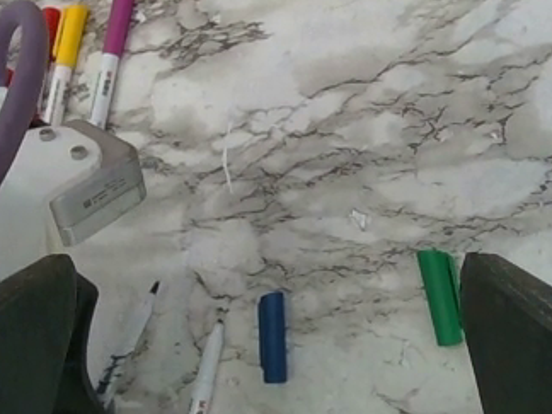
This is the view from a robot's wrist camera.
[request] Should the hand be moved left or right to match up with the white pen at (142,314)?
[reply] Left, no doubt.
[request] Is the tool tip left of the green cap at (437,263)?
[reply] Yes.
[request] Estimate the straight-line distance from the gripper tips to the blue cap at (270,309).
[reply] I estimate 0.171 metres.
[request] What distance along the pointing axis separates the jaws from the green cap at (437,263)?
[reply] About 0.076 metres.
